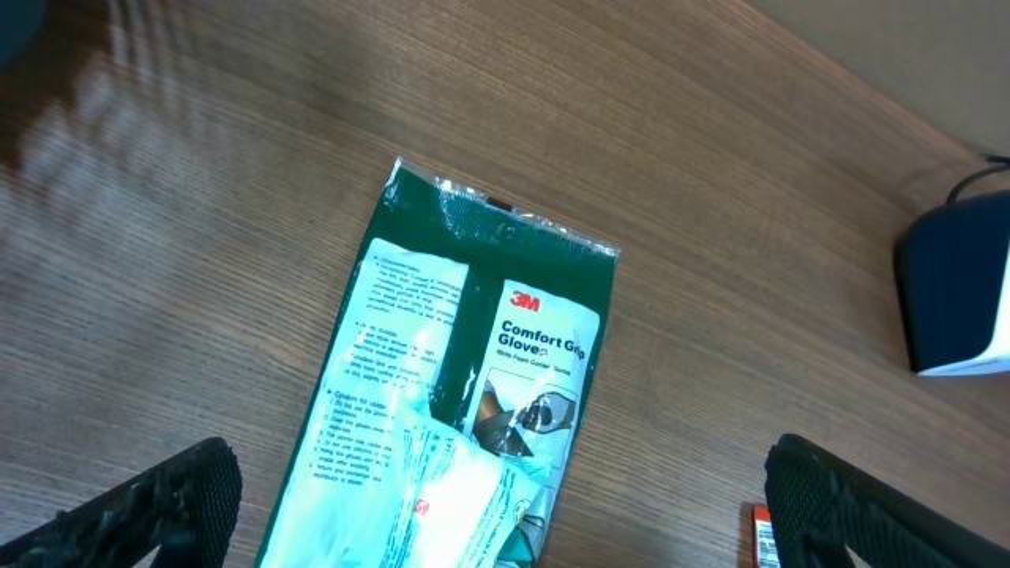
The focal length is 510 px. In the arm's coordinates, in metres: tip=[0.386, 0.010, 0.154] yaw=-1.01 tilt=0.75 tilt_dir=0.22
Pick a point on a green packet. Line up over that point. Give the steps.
Green packet: at (439, 426)
Going straight down, the gripper lands at: (412, 434)
Gap right in the image: about 0.012 m
Gap up in the image: about 0.003 m
Image right, in the arm's axes = (cos(yaw), sin(yaw)) = (cos(-1.01), sin(-1.01)) = (0.532, -0.847)
Image up, in the arm's axes = (-sin(yaw), cos(yaw)) = (0.847, 0.532)
Move = gap right * image right + gap up * image up = 0.012 * (0.532, -0.847) + 0.003 * (0.847, 0.532) = (0.009, -0.009) m
Target = tip + move = (0.386, 0.010) + (0.009, -0.009) = (0.395, 0.001) m
Length of the move = sqrt(0.009^2 + (-0.009)^2) = 0.013 m
Lined up already (within 0.02 m)? 0.013 < 0.02, so yes
